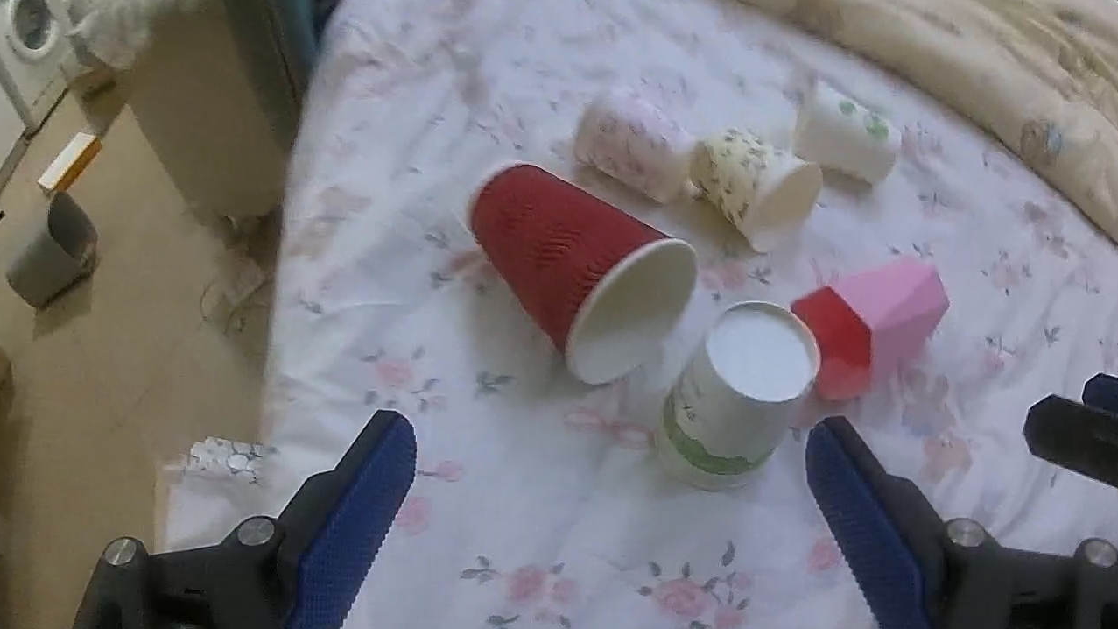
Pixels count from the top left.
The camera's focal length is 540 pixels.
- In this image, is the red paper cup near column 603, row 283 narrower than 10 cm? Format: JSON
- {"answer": true}
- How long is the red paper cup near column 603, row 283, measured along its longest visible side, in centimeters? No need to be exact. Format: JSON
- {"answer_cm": 13}
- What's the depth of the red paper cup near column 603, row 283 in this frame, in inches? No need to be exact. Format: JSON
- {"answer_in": 9}
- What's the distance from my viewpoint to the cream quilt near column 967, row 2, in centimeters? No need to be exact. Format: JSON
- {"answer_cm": 55}
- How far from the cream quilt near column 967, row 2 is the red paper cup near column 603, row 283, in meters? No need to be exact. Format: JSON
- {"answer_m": 0.69}
